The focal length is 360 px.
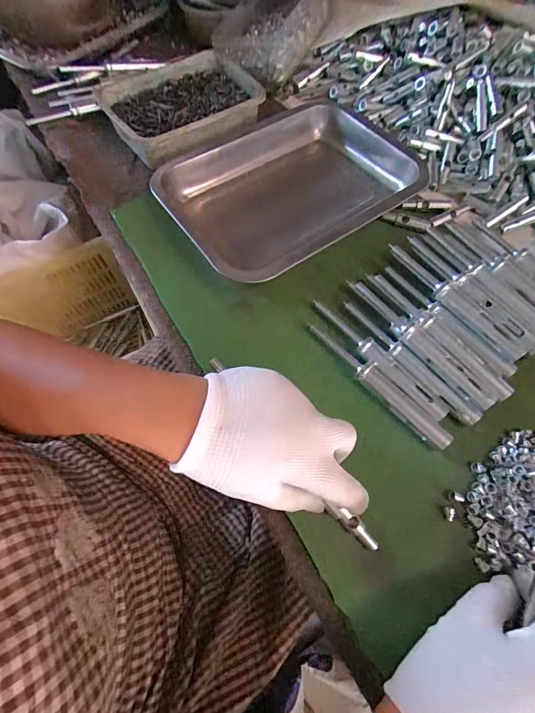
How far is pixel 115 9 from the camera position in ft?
1.591

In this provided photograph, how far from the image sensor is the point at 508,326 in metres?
0.309

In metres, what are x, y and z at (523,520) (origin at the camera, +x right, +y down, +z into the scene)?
(0.184, 0.118, 0.261)

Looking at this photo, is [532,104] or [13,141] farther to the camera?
[13,141]

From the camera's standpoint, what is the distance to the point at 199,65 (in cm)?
47.8

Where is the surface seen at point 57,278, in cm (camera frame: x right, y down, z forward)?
(-47.9, -17.7, 82.6)

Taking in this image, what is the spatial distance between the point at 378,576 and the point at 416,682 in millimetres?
63

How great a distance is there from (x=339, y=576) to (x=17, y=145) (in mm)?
1147

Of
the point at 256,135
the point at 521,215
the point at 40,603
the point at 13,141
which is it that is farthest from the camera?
the point at 13,141

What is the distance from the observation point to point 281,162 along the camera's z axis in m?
0.443

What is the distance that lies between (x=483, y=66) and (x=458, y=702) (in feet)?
1.882

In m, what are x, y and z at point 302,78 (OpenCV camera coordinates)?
(0.047, -0.368, 0.481)

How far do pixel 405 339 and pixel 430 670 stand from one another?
8.47 inches

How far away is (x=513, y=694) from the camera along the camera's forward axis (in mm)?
177

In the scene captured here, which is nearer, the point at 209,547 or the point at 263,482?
the point at 263,482

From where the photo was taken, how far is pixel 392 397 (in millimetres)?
301

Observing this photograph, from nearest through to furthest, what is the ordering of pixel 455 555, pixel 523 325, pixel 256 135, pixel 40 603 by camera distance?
pixel 40 603 → pixel 455 555 → pixel 523 325 → pixel 256 135

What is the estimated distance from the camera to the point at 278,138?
43.4 cm

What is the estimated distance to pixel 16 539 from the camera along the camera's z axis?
186 mm

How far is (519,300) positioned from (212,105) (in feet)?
1.385

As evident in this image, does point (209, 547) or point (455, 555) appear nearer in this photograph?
point (455, 555)

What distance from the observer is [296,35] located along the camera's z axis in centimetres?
47.9

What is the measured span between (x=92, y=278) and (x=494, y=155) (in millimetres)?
795
